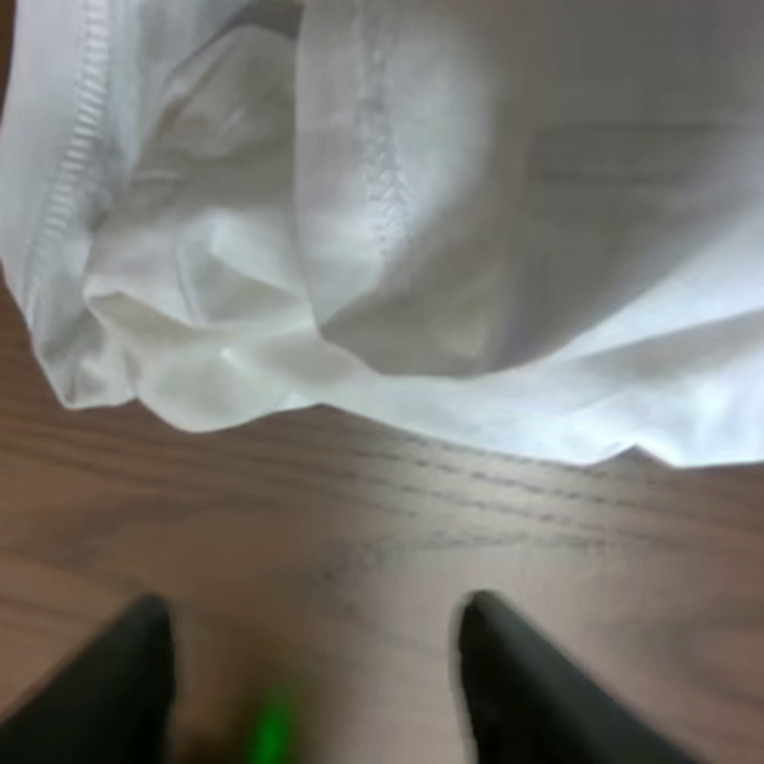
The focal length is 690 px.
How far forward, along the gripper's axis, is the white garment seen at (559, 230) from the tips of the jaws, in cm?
2.7

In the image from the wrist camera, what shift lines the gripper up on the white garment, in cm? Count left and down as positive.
(-3.5, -4.8)

